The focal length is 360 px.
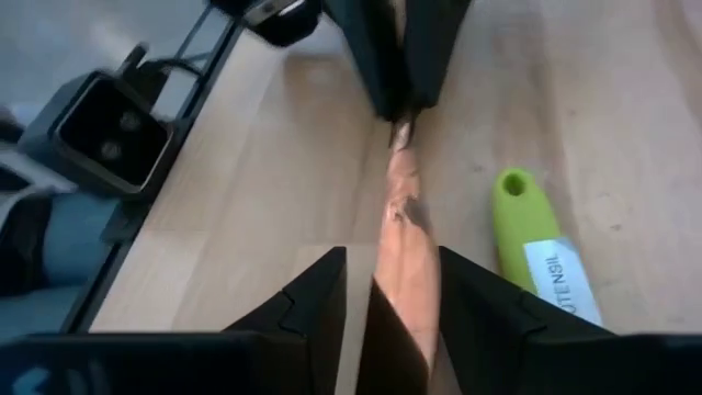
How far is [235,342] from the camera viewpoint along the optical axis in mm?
35

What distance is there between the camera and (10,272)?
1.536ft

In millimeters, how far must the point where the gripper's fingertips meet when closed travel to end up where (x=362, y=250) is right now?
20

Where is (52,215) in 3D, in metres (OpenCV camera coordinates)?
(-0.441, 0.023, 0.516)

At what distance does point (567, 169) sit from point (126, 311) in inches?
7.08

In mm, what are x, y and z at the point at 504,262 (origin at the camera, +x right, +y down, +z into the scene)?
(43, 18, 102)

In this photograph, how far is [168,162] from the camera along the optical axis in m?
0.189

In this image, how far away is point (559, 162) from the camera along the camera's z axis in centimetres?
12.0

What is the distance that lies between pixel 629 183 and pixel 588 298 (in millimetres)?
47

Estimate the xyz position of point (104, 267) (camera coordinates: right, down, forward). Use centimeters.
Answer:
(-11.9, 3.2, 16.9)

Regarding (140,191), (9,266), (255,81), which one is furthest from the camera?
(9,266)

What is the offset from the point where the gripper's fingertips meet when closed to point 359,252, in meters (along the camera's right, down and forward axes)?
(-0.008, 0.001, 0.018)

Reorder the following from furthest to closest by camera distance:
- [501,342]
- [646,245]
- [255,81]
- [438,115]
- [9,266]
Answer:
1. [9,266]
2. [255,81]
3. [438,115]
4. [646,245]
5. [501,342]

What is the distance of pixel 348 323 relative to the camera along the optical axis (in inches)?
4.54

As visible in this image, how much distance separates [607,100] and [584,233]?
55 mm

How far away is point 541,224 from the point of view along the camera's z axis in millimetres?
101

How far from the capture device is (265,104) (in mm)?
193

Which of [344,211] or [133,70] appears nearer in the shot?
[344,211]

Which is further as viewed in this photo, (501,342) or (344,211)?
(344,211)

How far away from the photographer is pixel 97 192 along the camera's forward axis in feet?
0.546

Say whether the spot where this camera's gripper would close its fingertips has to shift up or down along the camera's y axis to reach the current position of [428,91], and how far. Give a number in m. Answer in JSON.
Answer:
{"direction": "up", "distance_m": 0.056}

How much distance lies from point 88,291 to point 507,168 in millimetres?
189

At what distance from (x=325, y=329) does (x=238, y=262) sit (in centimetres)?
8.3

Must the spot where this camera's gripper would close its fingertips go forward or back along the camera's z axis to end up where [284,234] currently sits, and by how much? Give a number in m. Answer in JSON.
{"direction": "forward", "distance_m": 0.033}

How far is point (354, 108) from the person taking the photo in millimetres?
168

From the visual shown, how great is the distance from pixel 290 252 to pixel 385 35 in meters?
0.091
